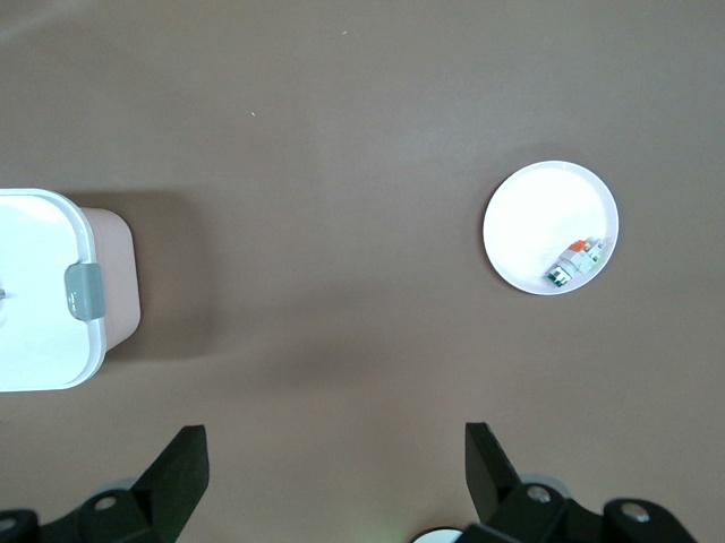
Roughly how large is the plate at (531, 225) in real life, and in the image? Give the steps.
Physical span ≈ 18.6 cm
Edges: (483, 227), (617, 227)
Apparent span = 617 - 483 = 134 px
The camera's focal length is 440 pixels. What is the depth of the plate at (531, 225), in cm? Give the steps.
Depth = focal length × physical span / apparent span = 440 × 18.6 / 134 = 61.1 cm
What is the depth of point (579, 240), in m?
0.613
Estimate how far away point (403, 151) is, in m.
0.610
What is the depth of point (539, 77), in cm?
58.9
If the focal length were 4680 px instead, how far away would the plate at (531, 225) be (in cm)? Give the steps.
Depth = focal length × physical span / apparent span = 4680 × 18.6 / 134 = 649.6 cm
